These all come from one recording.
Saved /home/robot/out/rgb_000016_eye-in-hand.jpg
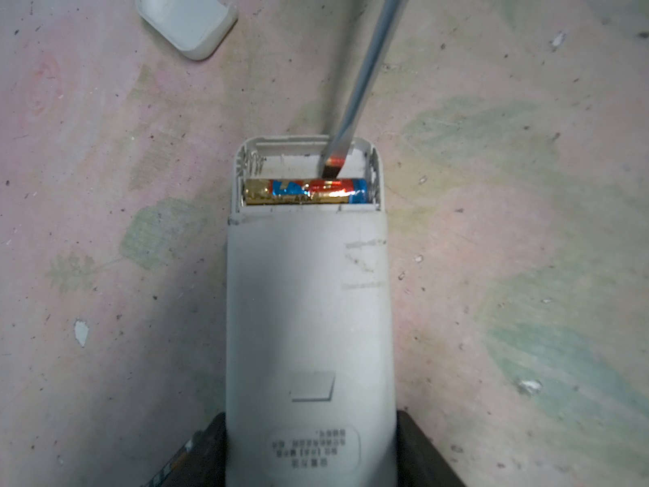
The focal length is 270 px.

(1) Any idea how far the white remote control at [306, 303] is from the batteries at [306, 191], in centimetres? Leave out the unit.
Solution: 4
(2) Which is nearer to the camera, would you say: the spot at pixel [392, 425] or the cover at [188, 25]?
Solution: spot at pixel [392, 425]
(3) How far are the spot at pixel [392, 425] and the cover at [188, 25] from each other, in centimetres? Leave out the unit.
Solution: 19
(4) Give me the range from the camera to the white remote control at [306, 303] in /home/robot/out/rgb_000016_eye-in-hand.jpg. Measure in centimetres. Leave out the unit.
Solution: 8
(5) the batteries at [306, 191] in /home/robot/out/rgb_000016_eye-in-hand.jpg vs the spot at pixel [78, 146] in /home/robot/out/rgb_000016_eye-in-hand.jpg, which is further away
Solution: spot at pixel [78, 146] in /home/robot/out/rgb_000016_eye-in-hand.jpg
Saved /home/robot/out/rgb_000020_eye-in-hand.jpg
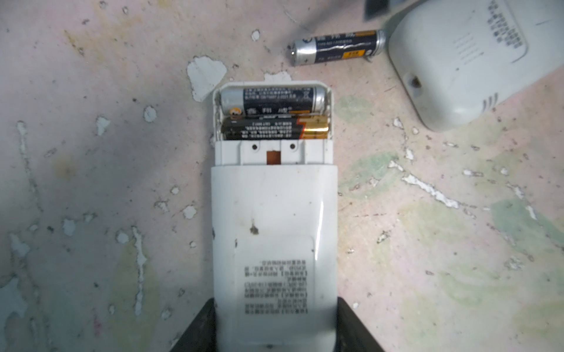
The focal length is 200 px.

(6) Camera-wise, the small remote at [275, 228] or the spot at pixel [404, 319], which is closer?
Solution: small remote at [275, 228]
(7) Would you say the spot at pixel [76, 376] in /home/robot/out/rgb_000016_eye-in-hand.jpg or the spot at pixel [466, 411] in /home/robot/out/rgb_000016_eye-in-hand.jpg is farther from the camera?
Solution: spot at pixel [76, 376] in /home/robot/out/rgb_000016_eye-in-hand.jpg
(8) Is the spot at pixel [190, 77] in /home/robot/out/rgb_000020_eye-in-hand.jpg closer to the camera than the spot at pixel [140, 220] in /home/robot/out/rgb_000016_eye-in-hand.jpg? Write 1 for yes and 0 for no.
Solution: 1
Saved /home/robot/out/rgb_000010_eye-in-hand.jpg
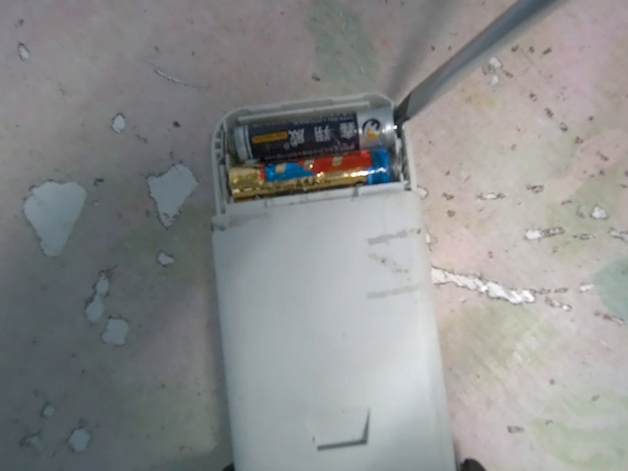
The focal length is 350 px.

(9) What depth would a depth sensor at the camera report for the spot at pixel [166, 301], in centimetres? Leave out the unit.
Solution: 11
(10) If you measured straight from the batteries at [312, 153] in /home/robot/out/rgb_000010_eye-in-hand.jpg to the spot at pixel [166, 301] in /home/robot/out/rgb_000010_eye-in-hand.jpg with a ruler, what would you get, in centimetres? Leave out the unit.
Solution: 6
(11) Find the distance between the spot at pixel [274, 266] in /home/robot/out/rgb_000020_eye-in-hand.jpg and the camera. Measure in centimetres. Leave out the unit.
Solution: 8
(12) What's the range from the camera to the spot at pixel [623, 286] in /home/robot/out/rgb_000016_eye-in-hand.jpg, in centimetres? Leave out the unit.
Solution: 9
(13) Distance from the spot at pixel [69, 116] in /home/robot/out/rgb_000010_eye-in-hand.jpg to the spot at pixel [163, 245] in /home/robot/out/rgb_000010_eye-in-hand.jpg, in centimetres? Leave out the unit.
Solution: 5
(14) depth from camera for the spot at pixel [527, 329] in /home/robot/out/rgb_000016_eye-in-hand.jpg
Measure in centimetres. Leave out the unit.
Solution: 9
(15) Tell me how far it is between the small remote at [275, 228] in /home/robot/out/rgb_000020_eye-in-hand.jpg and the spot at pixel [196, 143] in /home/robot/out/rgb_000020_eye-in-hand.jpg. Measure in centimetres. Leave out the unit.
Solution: 6
